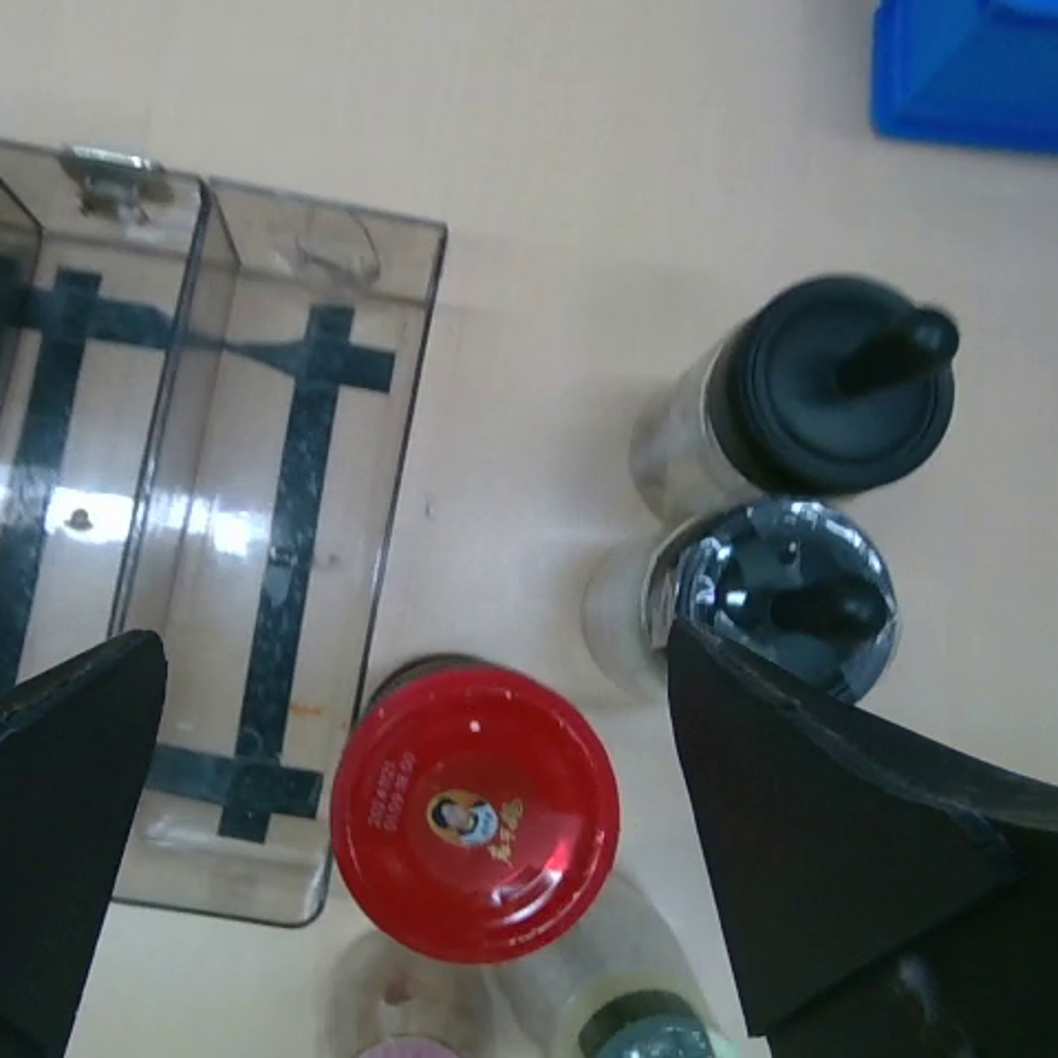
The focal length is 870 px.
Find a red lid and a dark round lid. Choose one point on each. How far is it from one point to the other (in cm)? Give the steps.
Red lid: pixel (474, 799), depth ≈ 19.2 cm
Dark round lid: pixel (832, 384), depth ≈ 23.5 cm
Gap across the image ≈ 14.0 cm
Depth gap = 23.5 − 19.2 = 4.3 cm
Distance = √(gap across the image² + depth gap²) = √(14.0² + 4.3²) = 14.6 cm
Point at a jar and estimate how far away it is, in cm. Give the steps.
Pixel: (402, 1003)
Opposite edges: (331, 995), (488, 995)
Size in the image = 488 − 331 = 157 px
True size ≈ 5.7 cm
Distance from the camera = focal length × true size / size in the image = 870 × 5.7 / 157 = 31.6 cm
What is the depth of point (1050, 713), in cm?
34.0
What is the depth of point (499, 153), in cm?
35.4
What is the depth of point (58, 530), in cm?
32.8
